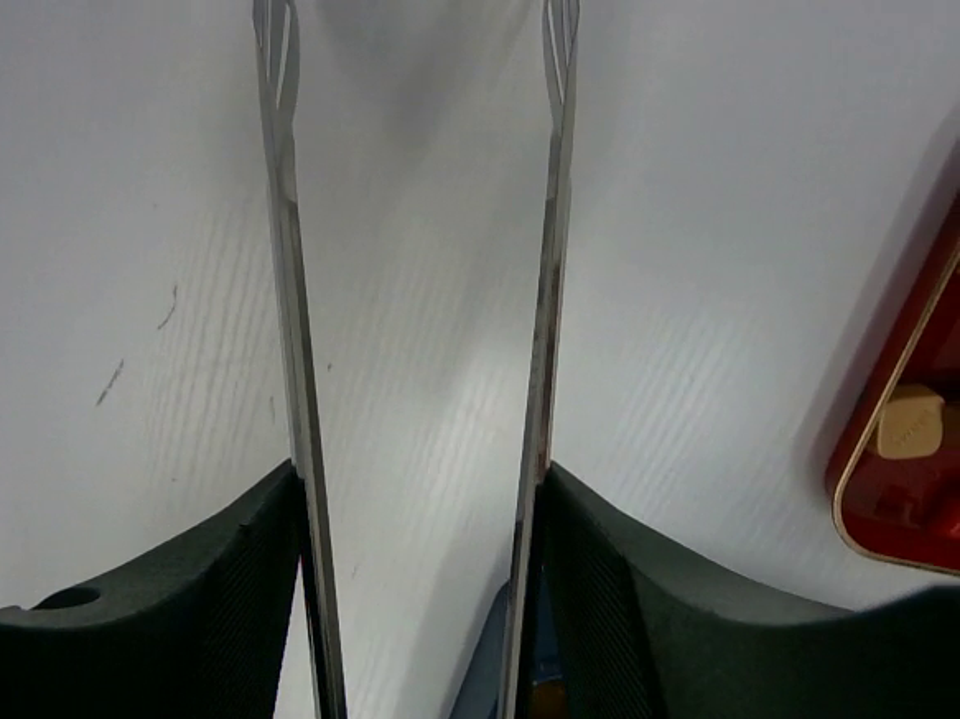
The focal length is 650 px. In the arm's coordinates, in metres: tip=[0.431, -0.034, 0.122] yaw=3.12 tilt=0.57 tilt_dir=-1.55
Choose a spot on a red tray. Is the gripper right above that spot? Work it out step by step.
Red tray: at (896, 509)
Spot straight below the gripper: (429, 363)
Error right in the picture ≈ 0.190 m
Error up in the picture ≈ -0.058 m
Picture right, in the arm's axes = (cos(yaw), sin(yaw)) = (cos(3.12), sin(3.12)) = (-1.000, 0.022)
Picture up, in the arm's axes = (-sin(yaw), cos(yaw)) = (-0.022, -1.000)
Move = error right × picture right + error up × picture up = 0.190 × (-1.000, 0.022) + (-0.058) × (-0.022, -1.000) = (-0.189, 0.062) m
Target = tip + move = (0.431, -0.034) + (-0.189, 0.062) = (0.242, 0.028) m
Distance to move = √((-0.189)² + 0.062²) = 0.199 m
Lined up (within 0.02 m)? 0.199 ≥ 0.02, so no
